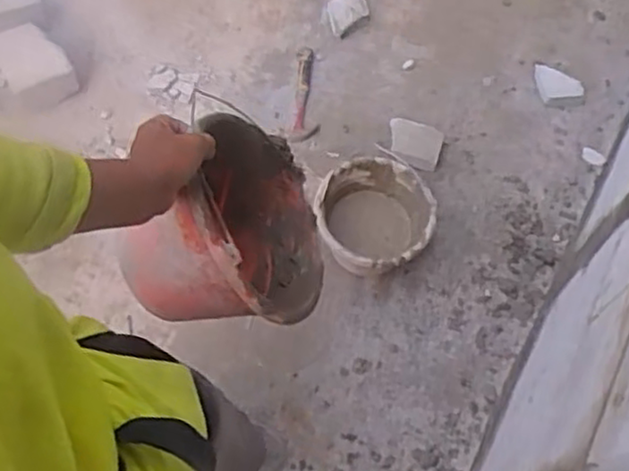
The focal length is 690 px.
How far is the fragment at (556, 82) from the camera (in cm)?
178.0
